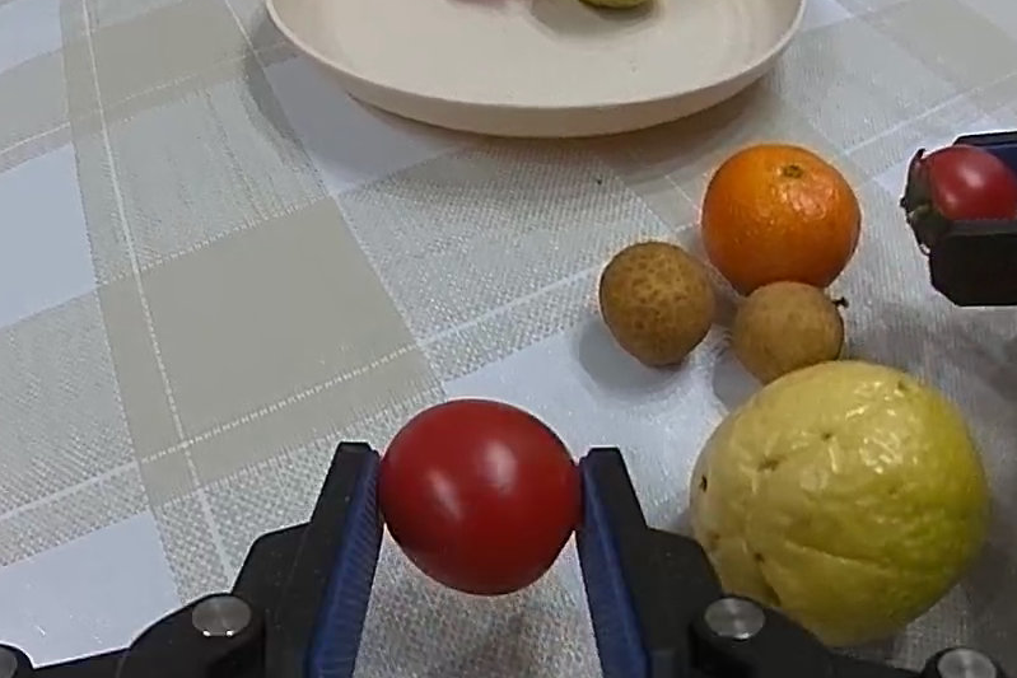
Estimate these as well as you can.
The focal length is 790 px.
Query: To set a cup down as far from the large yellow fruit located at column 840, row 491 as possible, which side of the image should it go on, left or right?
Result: left
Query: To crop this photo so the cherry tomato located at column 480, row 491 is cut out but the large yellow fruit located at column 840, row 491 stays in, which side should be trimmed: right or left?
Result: left
